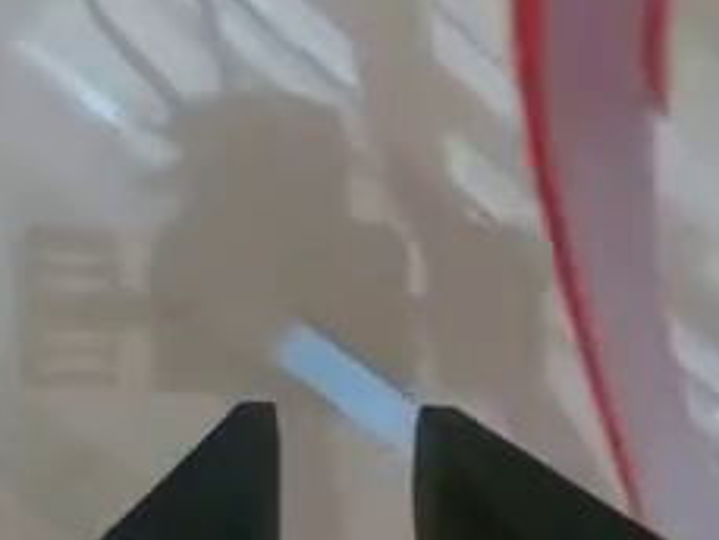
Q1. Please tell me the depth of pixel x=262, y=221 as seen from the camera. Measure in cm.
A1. approx. 19.7 cm

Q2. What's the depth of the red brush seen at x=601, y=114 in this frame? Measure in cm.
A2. approx. 20.3 cm

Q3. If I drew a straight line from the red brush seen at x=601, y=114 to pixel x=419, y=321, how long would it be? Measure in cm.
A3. approx. 5.3 cm

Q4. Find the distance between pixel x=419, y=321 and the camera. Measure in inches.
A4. approx. 7.9 in

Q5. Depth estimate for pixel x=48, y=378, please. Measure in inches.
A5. approx. 7.6 in

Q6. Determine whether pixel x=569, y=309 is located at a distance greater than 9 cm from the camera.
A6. yes

